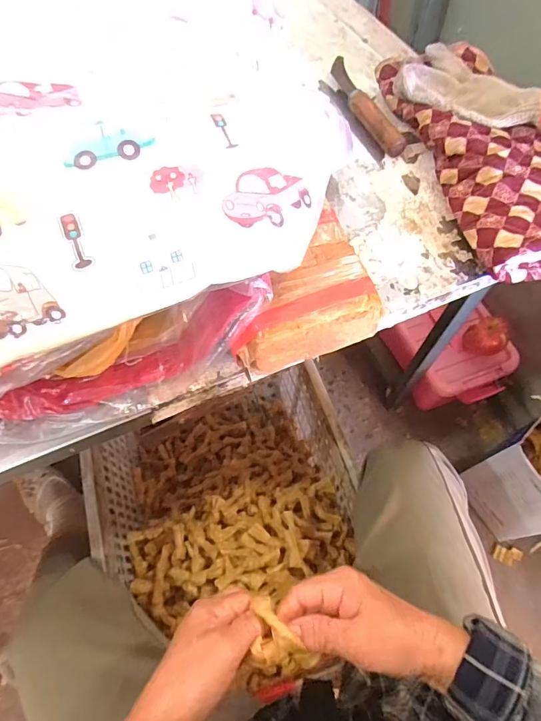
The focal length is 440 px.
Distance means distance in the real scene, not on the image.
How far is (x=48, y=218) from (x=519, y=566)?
3.110 feet

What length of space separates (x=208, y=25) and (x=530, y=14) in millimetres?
551

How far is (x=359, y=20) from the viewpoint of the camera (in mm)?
644

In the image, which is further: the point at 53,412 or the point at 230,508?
the point at 230,508

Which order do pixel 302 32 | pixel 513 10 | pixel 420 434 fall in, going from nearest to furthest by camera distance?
pixel 302 32 < pixel 513 10 < pixel 420 434

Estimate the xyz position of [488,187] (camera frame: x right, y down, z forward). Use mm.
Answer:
(211, -168, 423)

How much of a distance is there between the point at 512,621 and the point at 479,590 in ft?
1.57

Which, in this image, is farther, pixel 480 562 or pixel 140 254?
pixel 480 562

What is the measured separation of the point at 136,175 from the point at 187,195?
0.126 feet

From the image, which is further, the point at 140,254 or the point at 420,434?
the point at 420,434

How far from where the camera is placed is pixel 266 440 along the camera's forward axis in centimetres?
83.1

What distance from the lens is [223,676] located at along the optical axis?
0.28m

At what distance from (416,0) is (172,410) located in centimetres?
91.0

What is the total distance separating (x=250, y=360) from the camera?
0.36 metres

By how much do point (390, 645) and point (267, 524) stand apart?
1.166ft

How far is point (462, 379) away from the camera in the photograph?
2.711 ft

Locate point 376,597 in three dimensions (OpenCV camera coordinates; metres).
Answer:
(0.075, 0.167, 0.308)

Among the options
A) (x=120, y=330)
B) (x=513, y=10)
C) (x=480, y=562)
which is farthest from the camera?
(x=513, y=10)

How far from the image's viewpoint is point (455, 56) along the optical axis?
20.42 inches

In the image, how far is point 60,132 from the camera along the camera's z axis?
30.8cm

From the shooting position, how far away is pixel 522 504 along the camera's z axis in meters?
0.71

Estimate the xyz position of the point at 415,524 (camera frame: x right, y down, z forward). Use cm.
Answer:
(15.8, 17.9, 47.6)

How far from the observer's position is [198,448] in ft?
2.81
